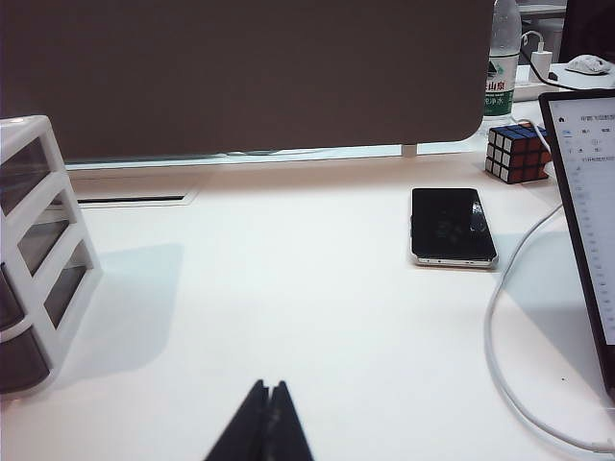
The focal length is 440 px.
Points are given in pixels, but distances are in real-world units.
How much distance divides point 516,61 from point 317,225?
0.46m

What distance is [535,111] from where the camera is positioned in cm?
78.9

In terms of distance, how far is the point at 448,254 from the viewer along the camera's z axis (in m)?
0.41

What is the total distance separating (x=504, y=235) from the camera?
45.0 centimetres

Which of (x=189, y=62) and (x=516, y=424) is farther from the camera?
(x=189, y=62)

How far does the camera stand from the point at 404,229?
48.1cm

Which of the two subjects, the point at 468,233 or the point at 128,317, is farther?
the point at 468,233

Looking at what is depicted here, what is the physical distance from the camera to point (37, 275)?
0.32 m

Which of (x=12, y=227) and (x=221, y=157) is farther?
(x=221, y=157)

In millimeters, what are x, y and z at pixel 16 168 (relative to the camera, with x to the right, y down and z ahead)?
(-217, -44, 321)

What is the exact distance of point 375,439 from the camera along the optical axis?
259 mm

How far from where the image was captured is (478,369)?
0.986 feet

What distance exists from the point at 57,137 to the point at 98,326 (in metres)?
0.44

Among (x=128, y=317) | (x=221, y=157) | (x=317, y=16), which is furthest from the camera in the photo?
(x=221, y=157)

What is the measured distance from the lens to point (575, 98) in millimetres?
305

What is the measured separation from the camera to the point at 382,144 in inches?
25.64

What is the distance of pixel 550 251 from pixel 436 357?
0.19m

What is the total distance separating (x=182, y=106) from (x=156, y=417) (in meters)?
0.48

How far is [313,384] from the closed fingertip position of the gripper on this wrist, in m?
0.21

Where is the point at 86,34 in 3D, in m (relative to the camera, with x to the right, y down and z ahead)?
(-0.309, -0.265, 0.597)

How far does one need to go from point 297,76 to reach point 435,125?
0.21 m

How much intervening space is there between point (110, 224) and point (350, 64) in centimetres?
37.5

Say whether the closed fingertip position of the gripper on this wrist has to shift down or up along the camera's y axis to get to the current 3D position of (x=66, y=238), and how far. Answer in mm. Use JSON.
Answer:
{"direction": "up", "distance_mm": 29}

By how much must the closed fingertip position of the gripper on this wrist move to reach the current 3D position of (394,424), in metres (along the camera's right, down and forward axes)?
(0.059, 0.082, 0.172)

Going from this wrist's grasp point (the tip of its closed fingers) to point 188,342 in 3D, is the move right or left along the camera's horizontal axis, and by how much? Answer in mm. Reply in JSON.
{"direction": "left", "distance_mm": 89}

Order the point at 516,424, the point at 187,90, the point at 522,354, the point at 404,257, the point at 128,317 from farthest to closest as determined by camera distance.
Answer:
the point at 187,90
the point at 404,257
the point at 128,317
the point at 522,354
the point at 516,424

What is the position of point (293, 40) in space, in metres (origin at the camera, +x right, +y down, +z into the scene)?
(-0.026, -0.251, 0.585)
